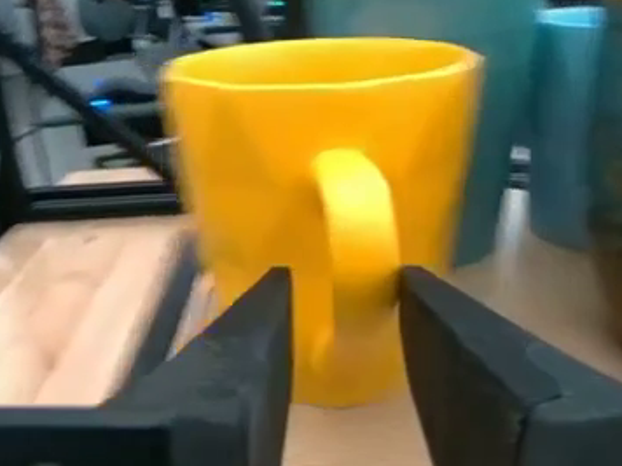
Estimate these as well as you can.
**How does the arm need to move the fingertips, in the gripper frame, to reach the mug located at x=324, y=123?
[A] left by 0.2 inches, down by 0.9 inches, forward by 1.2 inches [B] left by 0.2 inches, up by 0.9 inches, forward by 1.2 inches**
[B] left by 0.2 inches, up by 0.9 inches, forward by 1.2 inches

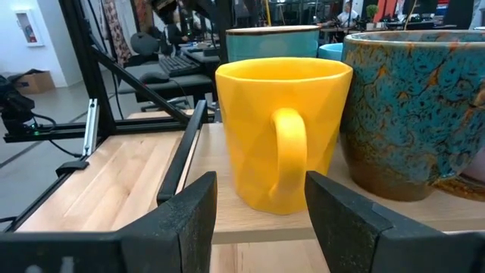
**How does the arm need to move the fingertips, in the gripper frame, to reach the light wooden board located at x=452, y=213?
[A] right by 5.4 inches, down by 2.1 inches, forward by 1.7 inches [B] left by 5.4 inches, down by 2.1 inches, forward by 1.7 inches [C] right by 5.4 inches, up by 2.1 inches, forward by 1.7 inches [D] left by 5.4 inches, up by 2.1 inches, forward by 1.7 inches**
[A] right by 5.4 inches, down by 2.1 inches, forward by 1.7 inches

